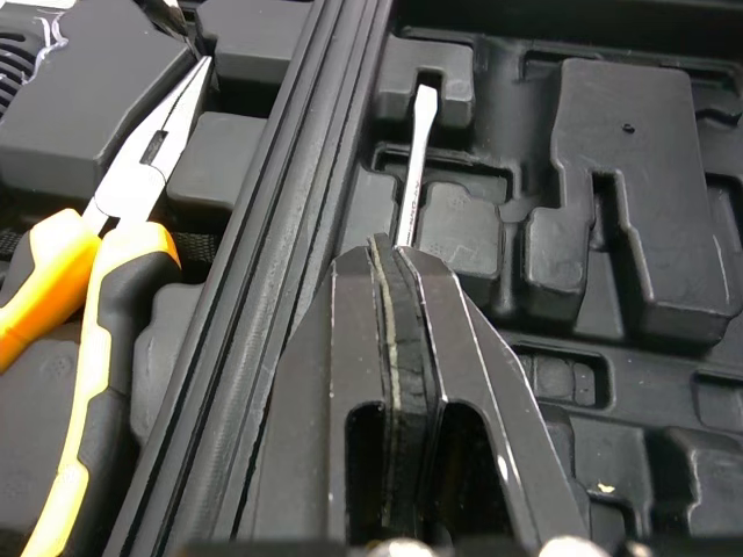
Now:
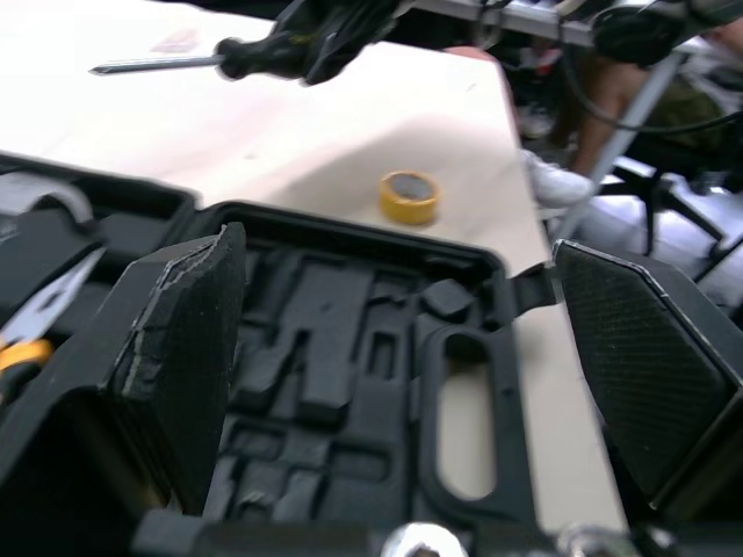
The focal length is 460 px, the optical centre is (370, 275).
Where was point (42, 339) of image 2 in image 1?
[158, 215]
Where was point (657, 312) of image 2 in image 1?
on the gripper
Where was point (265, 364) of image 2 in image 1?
[556, 239]
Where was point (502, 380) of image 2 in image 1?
out of view
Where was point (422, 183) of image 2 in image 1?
out of view
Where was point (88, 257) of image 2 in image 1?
[195, 70]
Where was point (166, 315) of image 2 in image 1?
on the gripper
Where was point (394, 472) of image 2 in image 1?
out of view
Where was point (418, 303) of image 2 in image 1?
out of view
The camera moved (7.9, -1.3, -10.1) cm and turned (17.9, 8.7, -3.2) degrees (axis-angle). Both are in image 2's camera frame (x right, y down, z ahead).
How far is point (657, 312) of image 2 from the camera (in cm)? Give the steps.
Match in image 1: it moves with the camera, so can't triangulate
Depth by eye ≈ 6.7 cm
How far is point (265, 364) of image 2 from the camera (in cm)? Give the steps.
Match in image 1: (556, 239)
Lens distortion: small
Without the rotation = (556, 239) rotated by (-17.9, -8.7, 3.2) degrees = (480, 392)
Shift in x = 480 - 265 = 215 px
Pixels from centre = 480 - 370 = 110 px
Depth = (focal length · move right - pixels from centre · move ahead) / shift = (460 · 7.9 - 110 · (-10.1)) / 215 = (3634 - (-1111)) / 215 = 4745 / 215 = 22.1 cm
